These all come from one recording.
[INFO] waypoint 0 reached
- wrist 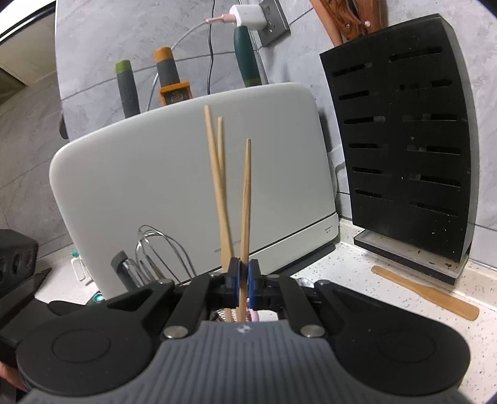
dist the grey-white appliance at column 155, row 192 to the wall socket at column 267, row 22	35.7 cm
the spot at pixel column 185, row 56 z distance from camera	35.2 cm
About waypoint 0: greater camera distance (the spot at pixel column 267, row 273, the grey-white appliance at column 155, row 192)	The spot at pixel column 267, row 273
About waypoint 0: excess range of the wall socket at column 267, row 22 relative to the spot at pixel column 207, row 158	5.7 cm
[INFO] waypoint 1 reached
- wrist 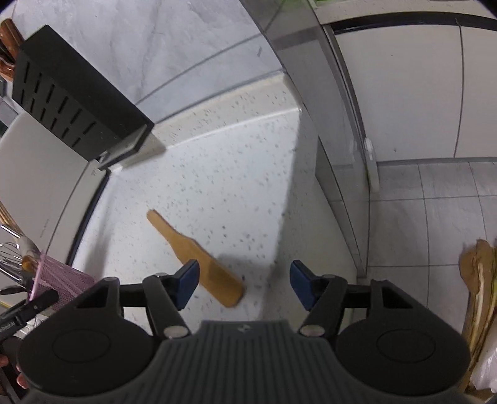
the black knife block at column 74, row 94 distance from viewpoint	21.0 cm
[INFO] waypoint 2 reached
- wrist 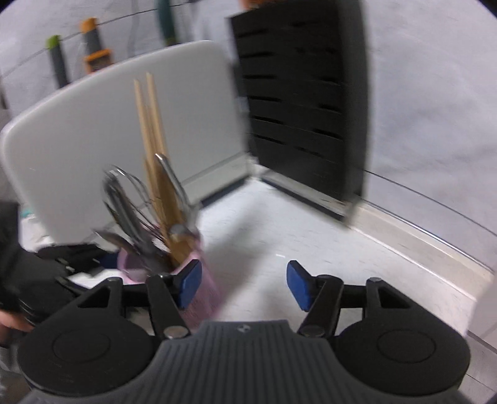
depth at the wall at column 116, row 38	29.9 cm
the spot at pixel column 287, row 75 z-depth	21.6 cm
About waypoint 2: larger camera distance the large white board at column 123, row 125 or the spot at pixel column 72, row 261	The large white board at column 123, row 125
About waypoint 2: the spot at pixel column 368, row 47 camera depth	16.8 cm
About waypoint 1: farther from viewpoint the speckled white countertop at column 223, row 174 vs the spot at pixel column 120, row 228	The spot at pixel column 120, row 228
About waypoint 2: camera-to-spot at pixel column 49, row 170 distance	22.1 cm
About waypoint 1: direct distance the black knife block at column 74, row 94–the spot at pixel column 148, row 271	24.1 cm
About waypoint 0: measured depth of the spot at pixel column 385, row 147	20.2 cm
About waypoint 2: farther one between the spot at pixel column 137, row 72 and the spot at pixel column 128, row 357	The spot at pixel column 137, row 72
